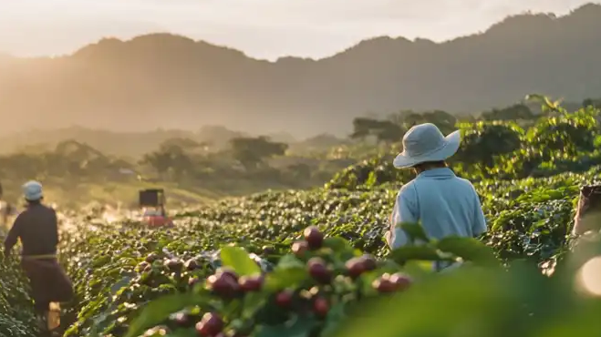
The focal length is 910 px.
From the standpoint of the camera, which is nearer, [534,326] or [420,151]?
[534,326]

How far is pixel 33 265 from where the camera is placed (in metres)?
10.6

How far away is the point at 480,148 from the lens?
26.1 m

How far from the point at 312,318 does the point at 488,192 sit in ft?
30.3

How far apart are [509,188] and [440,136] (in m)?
6.17

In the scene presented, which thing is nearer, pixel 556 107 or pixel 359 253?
pixel 359 253

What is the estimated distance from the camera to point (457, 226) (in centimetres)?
520

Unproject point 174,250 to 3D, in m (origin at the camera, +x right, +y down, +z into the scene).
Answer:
(-0.87, 0.56, 6.24)

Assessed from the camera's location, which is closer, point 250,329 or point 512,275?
point 512,275

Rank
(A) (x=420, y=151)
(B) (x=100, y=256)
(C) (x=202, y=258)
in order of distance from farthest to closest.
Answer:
(B) (x=100, y=256) → (A) (x=420, y=151) → (C) (x=202, y=258)

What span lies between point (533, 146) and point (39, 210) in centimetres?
988

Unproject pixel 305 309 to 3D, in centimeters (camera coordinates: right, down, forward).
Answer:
(1, 32, 208)

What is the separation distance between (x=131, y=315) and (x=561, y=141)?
1244 cm

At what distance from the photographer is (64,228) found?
76.4 feet

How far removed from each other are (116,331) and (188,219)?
1613cm

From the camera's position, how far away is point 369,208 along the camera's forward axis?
10.7 meters

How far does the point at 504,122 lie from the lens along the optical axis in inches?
999

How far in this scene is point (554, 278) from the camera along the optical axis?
0.93 meters

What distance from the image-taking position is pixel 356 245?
682cm

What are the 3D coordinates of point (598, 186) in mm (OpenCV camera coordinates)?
(1360, 83, 4196)

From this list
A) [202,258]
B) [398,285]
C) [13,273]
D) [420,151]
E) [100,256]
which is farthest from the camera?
[13,273]

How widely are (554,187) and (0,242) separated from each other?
26.9 ft

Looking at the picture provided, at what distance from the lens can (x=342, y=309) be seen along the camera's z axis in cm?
200
